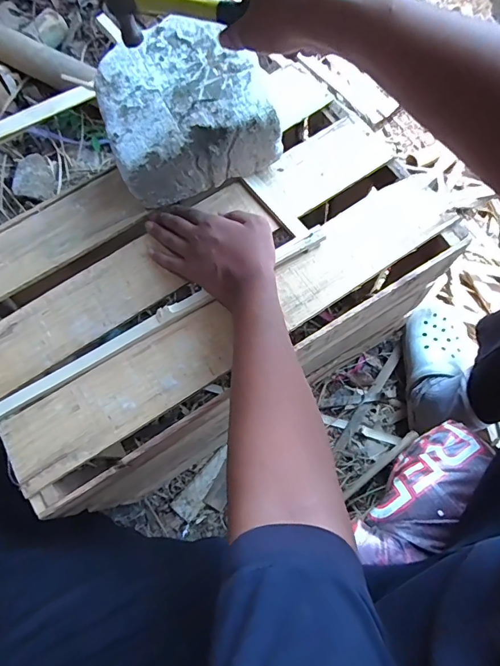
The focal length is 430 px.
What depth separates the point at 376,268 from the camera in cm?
51.4

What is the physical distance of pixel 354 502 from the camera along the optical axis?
776mm

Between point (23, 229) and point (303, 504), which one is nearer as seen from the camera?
point (303, 504)

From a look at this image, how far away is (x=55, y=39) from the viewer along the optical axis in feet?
3.25

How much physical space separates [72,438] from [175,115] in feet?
1.25

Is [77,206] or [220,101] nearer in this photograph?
[220,101]

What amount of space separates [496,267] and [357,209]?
1.588 ft

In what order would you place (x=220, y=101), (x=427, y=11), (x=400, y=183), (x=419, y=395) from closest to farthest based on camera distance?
(x=427, y=11) → (x=220, y=101) → (x=400, y=183) → (x=419, y=395)

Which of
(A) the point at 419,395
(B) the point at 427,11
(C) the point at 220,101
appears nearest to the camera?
(B) the point at 427,11

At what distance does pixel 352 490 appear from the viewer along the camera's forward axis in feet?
2.50

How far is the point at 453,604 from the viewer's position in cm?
30.8

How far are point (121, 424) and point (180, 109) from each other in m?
0.36

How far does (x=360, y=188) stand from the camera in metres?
0.64

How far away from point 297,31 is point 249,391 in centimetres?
29.3

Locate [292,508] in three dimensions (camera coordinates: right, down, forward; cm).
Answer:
(3.0, 12.5, 30.7)

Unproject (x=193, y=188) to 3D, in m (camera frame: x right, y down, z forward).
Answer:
(-0.072, -0.183, 0.543)

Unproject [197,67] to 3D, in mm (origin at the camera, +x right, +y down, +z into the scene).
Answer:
(-60, -307, 497)

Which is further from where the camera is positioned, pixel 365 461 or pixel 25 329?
pixel 365 461

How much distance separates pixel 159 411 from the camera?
479 millimetres

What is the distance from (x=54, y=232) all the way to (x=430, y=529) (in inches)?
23.94

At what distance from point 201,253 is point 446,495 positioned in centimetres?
43.1

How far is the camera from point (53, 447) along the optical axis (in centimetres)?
46.8

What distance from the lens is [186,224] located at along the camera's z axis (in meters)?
0.51
